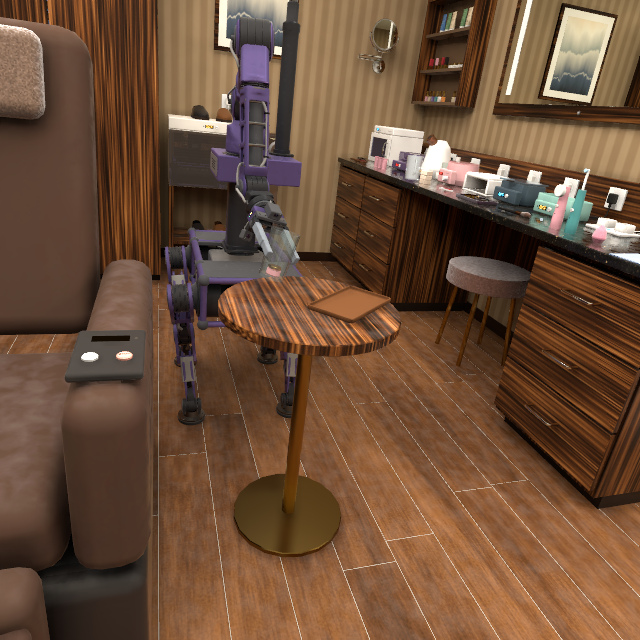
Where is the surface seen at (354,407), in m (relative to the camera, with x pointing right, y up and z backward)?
(0.134, -0.339, -1.934)

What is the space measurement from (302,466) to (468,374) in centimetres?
105.8

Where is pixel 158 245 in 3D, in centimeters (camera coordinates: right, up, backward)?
(-91.8, 42.4, -283.8)

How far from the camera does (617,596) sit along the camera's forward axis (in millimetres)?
1257

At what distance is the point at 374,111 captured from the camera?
3447mm

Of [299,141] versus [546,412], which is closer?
[546,412]

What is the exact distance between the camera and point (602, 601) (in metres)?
1.238

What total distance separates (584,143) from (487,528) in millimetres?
1740

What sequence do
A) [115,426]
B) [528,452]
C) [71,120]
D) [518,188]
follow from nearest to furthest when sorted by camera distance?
[115,426] < [71,120] < [528,452] < [518,188]

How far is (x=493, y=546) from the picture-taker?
1.364 m

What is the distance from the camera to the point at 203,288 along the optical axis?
1475 millimetres

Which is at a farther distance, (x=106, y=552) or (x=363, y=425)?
(x=363, y=425)

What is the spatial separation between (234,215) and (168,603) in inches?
45.28

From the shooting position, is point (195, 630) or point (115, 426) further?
point (195, 630)

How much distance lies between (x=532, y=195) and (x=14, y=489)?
2.082 meters

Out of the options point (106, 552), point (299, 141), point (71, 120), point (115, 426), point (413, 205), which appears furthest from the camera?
point (299, 141)

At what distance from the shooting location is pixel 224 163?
1554mm

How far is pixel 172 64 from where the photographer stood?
2995 millimetres

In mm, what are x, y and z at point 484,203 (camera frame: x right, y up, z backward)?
(674, 478, -2046)

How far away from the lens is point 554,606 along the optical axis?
1209mm

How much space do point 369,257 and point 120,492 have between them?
245.0cm

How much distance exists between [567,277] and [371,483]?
888 millimetres

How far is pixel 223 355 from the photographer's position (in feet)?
7.242
